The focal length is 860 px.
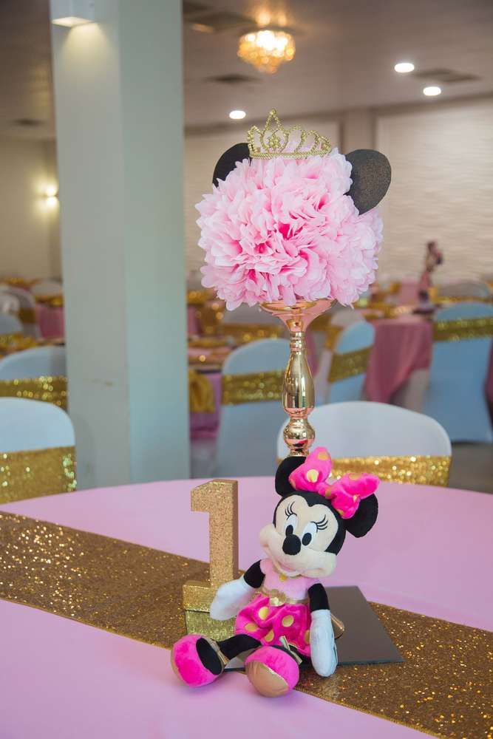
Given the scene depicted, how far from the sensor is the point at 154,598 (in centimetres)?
129

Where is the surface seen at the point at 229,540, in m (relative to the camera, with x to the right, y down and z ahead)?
(-0.02, 0.23, 1.15)

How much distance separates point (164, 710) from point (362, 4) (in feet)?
18.1

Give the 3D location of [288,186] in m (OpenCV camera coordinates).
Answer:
(0.05, -0.22, 1.03)

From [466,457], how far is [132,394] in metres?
2.58

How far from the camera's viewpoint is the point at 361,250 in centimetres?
109

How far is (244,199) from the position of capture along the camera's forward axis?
3.45 ft

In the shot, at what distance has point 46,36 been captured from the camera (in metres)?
6.54

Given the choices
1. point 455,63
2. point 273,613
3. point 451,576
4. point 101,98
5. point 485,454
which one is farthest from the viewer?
point 455,63

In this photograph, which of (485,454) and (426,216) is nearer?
(485,454)

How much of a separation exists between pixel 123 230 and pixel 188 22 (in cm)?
362

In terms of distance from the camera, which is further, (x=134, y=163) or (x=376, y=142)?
(x=376, y=142)

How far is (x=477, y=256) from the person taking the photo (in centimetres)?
1138

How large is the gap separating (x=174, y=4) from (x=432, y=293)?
20.4ft

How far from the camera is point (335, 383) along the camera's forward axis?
3883 millimetres

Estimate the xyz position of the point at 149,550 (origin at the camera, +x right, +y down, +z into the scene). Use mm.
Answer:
(-170, 318, 1506)

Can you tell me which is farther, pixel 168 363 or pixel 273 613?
pixel 168 363

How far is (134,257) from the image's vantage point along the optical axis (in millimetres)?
2916

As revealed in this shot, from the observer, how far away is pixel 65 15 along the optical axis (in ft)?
9.18

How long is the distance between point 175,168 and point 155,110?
0.68 ft

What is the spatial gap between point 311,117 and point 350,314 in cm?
766

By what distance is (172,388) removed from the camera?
10.3 ft

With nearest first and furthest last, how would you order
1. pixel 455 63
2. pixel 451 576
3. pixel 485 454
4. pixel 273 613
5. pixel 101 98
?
1. pixel 273 613
2. pixel 451 576
3. pixel 101 98
4. pixel 485 454
5. pixel 455 63
